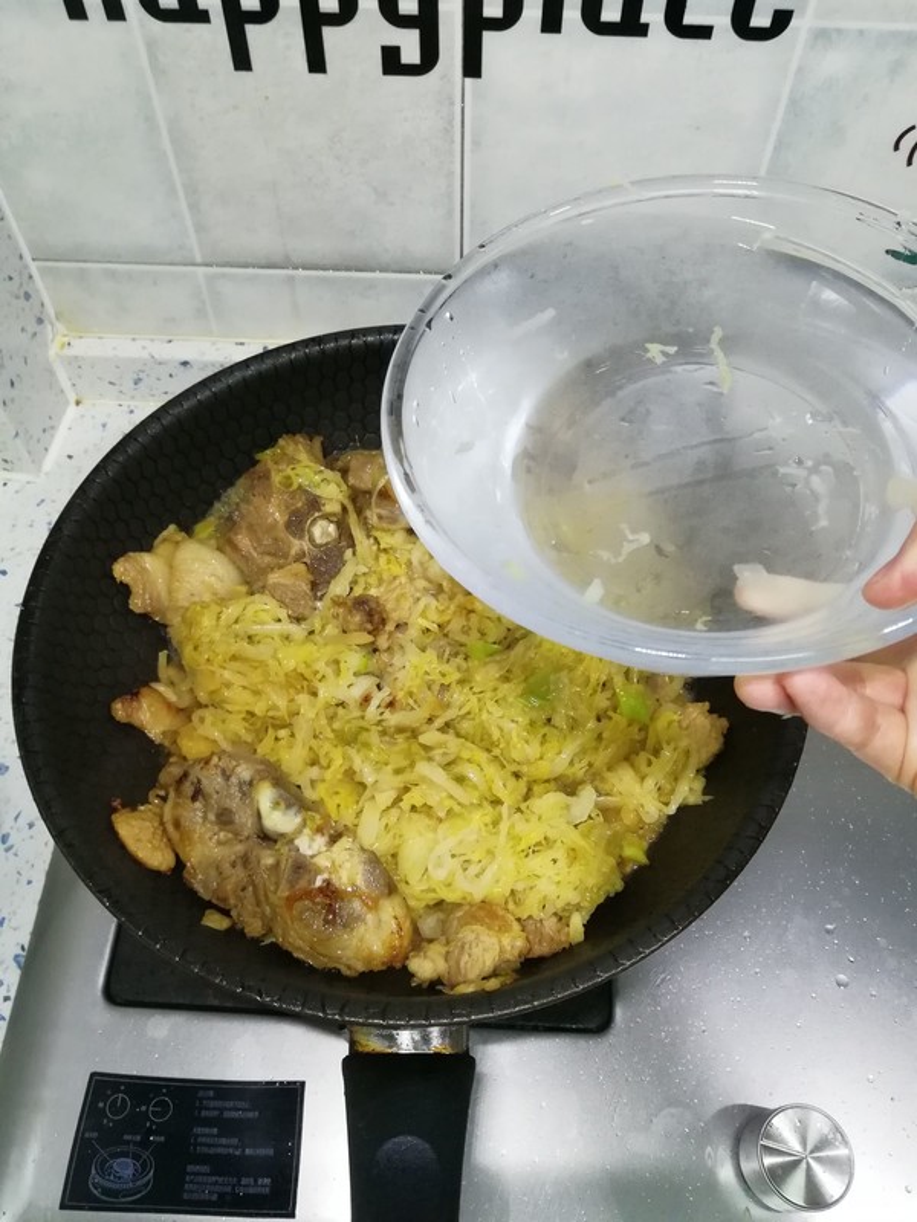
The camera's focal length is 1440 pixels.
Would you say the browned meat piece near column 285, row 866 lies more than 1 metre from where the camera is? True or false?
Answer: False.
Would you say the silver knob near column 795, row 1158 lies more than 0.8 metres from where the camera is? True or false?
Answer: False.
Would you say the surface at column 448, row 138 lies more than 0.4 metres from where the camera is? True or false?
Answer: True.
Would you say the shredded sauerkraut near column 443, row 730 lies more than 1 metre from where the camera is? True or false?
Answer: False.
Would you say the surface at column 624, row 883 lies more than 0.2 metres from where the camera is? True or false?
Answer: True.
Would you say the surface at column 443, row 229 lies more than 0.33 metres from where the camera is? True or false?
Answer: True.
